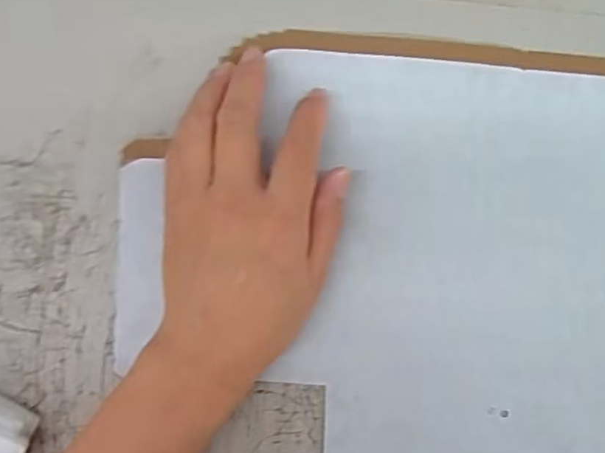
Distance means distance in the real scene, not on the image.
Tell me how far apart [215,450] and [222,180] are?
0.492ft

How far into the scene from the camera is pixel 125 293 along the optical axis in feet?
1.073

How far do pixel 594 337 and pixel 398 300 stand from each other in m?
0.117

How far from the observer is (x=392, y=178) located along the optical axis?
317 millimetres

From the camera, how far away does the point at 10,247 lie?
33.3 centimetres

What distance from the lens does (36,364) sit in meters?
0.330

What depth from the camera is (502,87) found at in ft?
1.032

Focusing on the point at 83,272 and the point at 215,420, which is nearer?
the point at 215,420

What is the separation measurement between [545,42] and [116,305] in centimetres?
27.4

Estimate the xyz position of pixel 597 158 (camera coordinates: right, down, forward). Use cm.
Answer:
(16.8, -3.9, 31.0)

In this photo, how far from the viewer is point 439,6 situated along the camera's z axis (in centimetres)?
32.2

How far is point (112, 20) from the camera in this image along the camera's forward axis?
0.330 metres

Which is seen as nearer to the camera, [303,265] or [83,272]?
[303,265]

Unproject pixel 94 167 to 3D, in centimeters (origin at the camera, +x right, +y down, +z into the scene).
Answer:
(-10.3, -2.8, 33.1)

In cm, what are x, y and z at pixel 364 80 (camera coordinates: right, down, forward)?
(3.5, -7.7, 32.0)

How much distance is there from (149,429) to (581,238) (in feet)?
0.802

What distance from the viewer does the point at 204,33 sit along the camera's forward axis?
1.079 ft

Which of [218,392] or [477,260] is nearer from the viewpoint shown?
[218,392]

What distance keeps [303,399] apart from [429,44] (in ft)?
0.684

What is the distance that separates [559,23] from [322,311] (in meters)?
0.209

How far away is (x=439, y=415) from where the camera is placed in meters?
0.310
